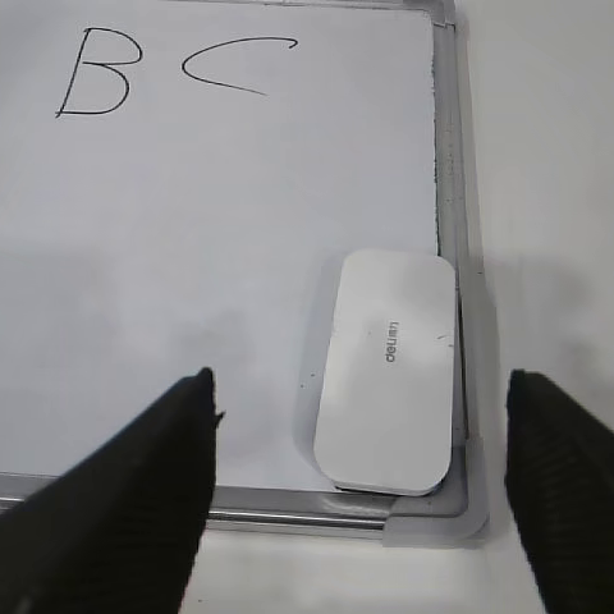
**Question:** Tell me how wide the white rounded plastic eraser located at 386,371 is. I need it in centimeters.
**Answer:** 6.0 cm

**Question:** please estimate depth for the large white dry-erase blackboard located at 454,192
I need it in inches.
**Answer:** 16.5 in

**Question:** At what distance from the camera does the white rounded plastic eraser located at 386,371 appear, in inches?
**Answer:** 11.7 in

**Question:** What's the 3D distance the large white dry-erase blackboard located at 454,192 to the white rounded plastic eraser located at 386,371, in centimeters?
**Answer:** 16.7 cm

